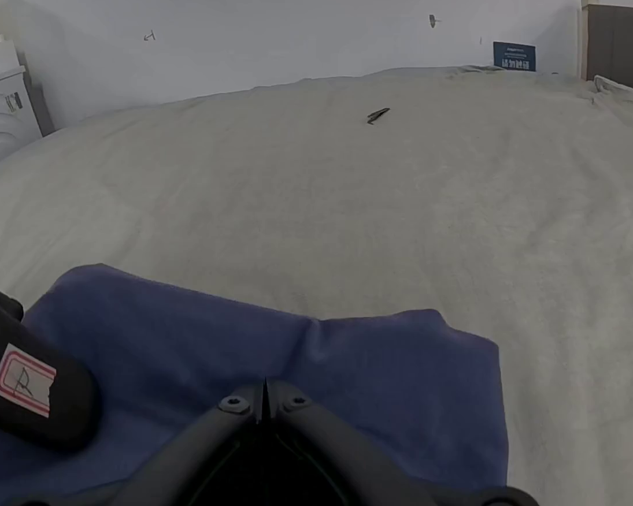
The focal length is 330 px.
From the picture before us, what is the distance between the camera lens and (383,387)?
131mm

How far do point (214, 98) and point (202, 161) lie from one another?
2.024 ft

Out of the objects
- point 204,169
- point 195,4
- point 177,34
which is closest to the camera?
point 204,169

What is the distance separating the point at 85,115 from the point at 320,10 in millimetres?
1048

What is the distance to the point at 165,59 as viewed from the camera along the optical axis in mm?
960

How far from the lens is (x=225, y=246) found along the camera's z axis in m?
0.234

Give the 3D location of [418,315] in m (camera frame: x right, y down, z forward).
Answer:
(0.050, 0.030, 0.154)

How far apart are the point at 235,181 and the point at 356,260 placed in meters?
0.170

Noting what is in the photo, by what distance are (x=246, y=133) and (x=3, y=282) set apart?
14.78 inches

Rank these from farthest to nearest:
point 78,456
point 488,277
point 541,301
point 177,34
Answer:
point 177,34 → point 488,277 → point 541,301 → point 78,456

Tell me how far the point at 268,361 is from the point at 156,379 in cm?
5.5

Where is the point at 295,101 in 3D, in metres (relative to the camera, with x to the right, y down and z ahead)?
(-0.038, -0.309, 0.627)

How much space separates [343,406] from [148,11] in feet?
4.283

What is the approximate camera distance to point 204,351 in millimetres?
140

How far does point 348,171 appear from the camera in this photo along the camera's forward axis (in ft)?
1.039

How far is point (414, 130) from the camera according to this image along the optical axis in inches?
15.94

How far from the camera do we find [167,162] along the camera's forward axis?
39.2 centimetres

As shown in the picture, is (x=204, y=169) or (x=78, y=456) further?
(x=204, y=169)

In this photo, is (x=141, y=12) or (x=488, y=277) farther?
(x=141, y=12)

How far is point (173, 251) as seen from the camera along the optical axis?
234 mm

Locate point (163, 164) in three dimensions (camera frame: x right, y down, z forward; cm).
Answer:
(-20.0, -11.7, 39.0)

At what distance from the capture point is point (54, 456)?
0.339ft

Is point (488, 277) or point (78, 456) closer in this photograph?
point (78, 456)
